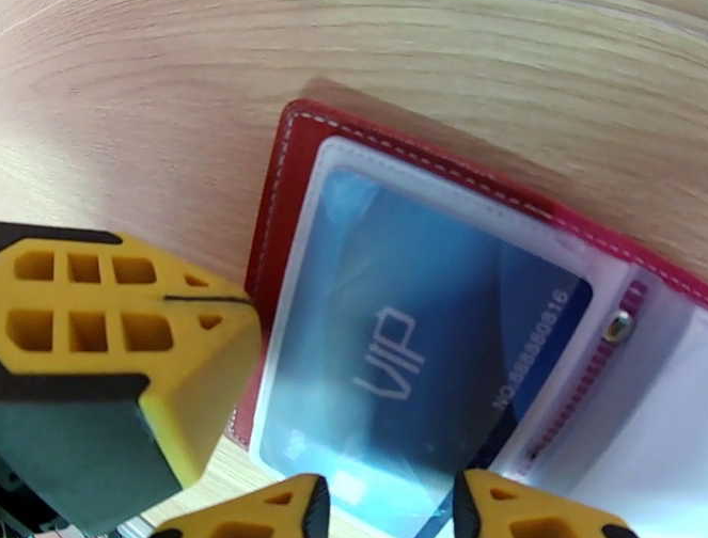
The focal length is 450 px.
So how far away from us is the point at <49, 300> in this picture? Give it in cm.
7.0 cm

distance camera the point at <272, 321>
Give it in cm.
10.6 cm

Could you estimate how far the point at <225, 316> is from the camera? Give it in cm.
9.1 cm

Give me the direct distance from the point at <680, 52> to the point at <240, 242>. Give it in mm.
111 mm

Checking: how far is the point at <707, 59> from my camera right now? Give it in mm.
55 mm

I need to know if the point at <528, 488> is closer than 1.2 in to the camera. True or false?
false

